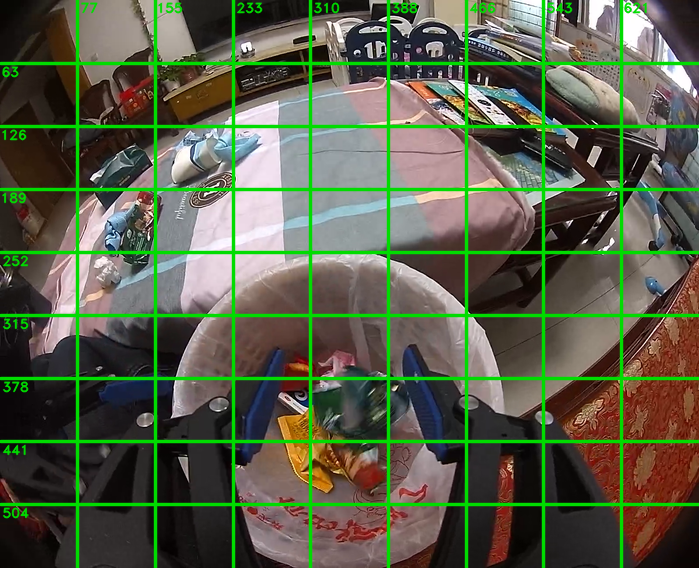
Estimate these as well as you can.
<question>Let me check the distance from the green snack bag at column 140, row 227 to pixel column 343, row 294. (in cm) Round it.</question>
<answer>33</answer>
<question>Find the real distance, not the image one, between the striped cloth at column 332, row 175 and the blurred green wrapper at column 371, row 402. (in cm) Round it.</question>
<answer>27</answer>
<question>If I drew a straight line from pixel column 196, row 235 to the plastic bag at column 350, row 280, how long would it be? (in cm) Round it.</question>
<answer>22</answer>
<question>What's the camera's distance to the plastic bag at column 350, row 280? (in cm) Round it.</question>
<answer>25</answer>
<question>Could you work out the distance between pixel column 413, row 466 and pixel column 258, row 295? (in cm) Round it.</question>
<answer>22</answer>
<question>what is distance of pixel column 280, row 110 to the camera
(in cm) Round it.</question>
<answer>48</answer>
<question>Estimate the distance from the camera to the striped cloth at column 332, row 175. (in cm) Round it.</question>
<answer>33</answer>
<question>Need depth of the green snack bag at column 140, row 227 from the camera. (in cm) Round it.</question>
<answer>31</answer>
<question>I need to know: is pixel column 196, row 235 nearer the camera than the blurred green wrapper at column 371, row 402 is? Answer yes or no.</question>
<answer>No</answer>
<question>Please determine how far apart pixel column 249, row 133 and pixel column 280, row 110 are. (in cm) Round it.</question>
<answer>10</answer>
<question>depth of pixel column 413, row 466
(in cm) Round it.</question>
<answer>21</answer>
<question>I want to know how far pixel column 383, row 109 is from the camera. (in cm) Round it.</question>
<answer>43</answer>
